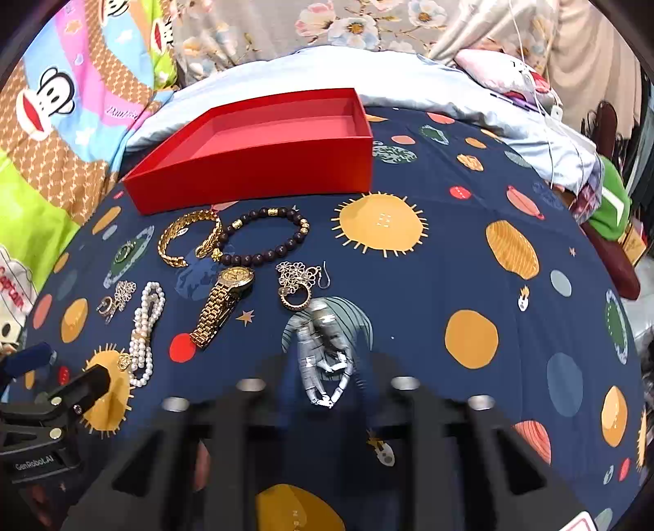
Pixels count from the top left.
What's the distance from my viewpoint to the surface at (450, 255)? (Unit: cm) Just the number. 15.8
What's the distance from my viewpoint to the surface at (472, 155)? (Unit: cm) Just the number. 26.1
What's the distance from my viewpoint to the surface at (148, 326)? (Unit: cm) Just the number. 13.0
What's the distance from my viewpoint to the surface at (505, 365)? (Unit: cm) Just the number. 10.8
What's the distance from my viewpoint to the surface at (164, 188)? (Unit: cm) Just the number. 19.1
What's the distance from my viewpoint to the surface at (412, 158)? (Unit: cm) Just the number. 24.4
